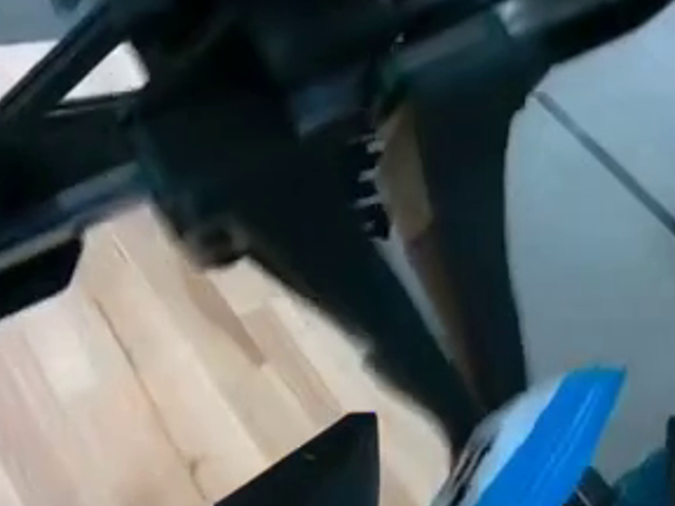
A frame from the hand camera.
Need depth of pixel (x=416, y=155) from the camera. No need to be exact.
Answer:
0.14 m
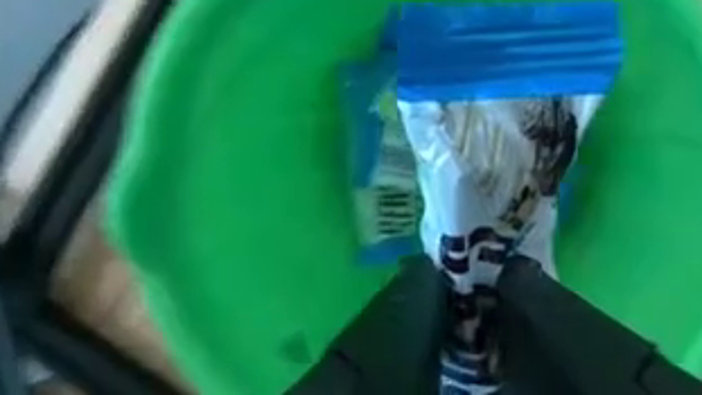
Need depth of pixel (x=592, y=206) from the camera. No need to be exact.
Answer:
0.26 m
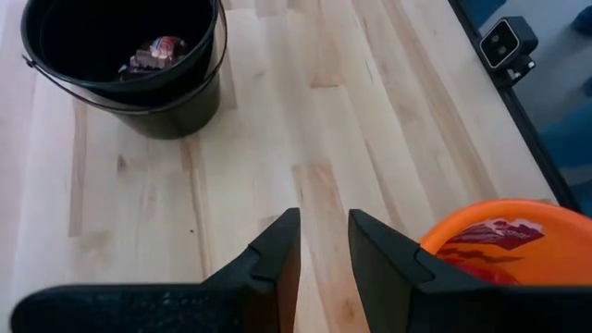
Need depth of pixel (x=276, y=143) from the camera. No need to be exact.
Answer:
0.33 m
